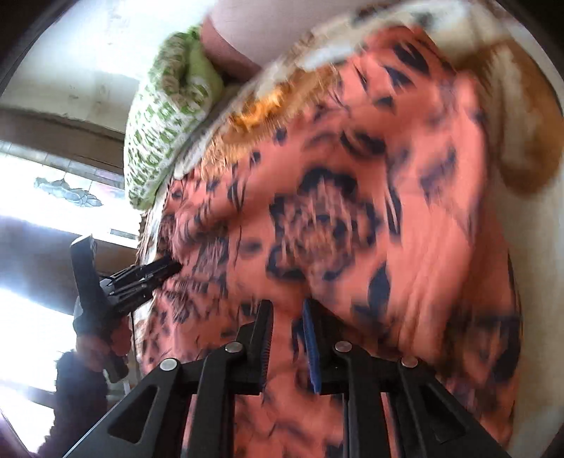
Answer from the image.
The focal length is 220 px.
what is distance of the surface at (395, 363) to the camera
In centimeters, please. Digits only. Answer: 6.7
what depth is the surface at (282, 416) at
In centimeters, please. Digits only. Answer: 10.7
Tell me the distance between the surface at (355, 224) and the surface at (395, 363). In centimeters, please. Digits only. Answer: 7.3
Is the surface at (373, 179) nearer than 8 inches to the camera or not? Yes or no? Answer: Yes.
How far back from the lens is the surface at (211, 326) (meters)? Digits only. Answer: 0.196
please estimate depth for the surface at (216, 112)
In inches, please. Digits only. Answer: 14.8
